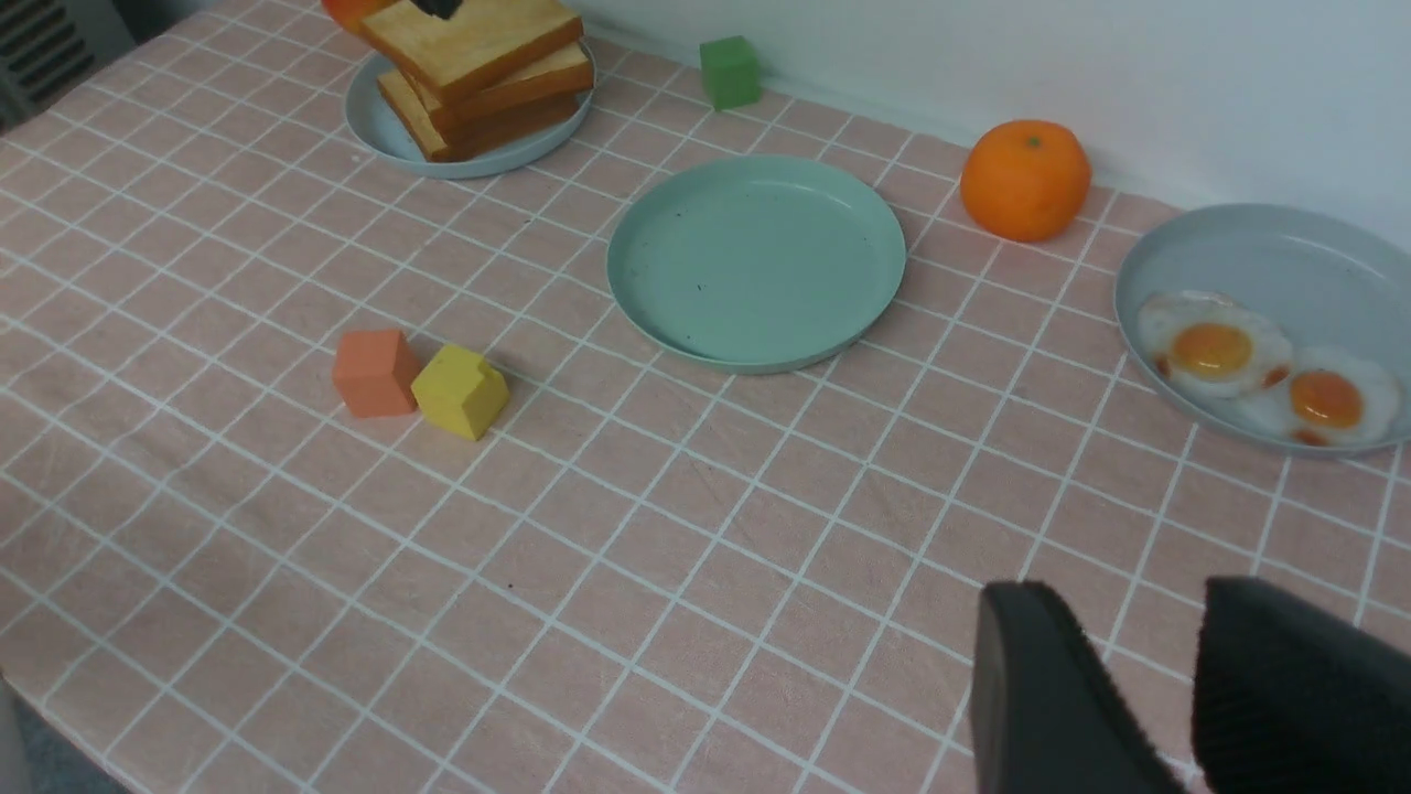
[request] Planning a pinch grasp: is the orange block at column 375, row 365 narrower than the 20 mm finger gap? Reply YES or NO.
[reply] NO
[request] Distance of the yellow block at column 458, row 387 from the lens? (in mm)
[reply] 550 mm.
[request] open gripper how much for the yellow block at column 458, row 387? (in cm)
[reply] Roughly 4.7 cm.
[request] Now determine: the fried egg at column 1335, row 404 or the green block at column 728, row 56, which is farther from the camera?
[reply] My answer is the green block.
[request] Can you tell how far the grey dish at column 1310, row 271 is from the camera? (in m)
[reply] Estimated at 0.599 m.
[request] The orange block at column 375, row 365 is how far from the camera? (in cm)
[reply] About 56.4 cm from the camera.
